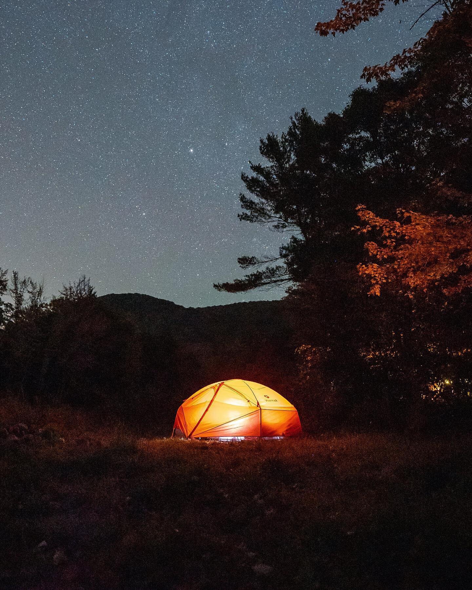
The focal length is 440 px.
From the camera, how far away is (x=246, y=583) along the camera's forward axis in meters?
3.95

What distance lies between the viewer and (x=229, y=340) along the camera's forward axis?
144 feet

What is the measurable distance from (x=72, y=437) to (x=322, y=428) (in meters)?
7.32

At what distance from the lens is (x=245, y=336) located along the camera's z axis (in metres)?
33.1

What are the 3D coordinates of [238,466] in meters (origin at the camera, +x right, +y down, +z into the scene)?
(0.04, 2.93, 7.61)

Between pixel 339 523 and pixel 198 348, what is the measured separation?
110 feet

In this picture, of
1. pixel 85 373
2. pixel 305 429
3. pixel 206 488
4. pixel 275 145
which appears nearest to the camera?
pixel 206 488

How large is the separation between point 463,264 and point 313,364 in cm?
581

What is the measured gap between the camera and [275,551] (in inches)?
176

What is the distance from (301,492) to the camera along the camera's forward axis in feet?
20.0

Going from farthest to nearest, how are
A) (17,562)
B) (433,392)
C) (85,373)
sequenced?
(85,373) → (433,392) → (17,562)

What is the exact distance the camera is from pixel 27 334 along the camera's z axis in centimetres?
1742

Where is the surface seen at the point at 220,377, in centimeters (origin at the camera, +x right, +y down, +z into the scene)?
(-88, 468, 2516)

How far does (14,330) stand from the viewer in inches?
698

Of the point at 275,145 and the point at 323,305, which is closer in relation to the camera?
the point at 323,305

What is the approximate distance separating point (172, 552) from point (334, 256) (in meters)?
14.3

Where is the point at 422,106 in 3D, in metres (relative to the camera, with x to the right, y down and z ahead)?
(6.19, -6.27, 14.79)

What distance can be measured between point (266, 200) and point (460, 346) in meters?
14.5

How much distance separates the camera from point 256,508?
563 cm

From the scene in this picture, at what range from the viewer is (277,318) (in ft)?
170

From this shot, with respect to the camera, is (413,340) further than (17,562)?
Yes

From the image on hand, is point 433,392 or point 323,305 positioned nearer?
point 433,392

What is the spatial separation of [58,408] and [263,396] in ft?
24.4
